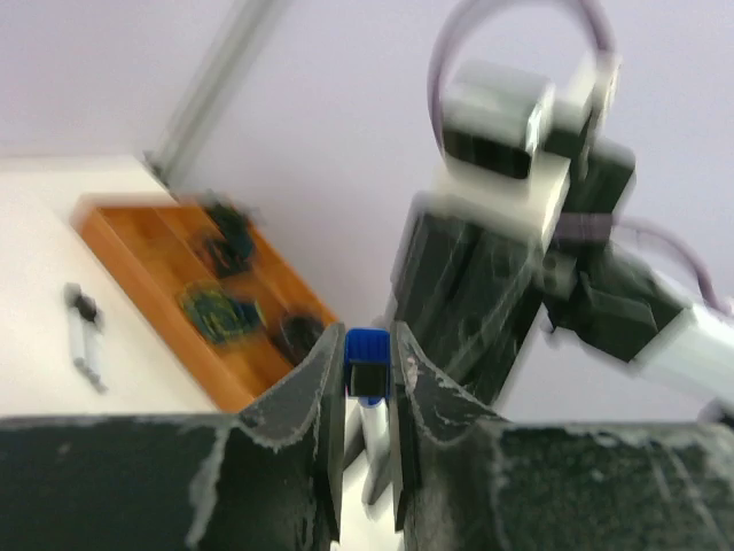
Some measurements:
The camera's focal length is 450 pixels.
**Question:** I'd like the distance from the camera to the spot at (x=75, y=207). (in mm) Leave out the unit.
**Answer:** 596

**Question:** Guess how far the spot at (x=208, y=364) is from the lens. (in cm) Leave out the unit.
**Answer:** 51.2

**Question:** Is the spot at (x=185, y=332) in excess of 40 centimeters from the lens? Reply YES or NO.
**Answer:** YES.

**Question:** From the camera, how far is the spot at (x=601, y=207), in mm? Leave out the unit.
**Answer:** 262

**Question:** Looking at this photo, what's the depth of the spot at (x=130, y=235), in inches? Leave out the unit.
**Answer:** 24.2

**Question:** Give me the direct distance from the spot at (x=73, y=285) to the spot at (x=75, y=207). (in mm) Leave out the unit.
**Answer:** 146

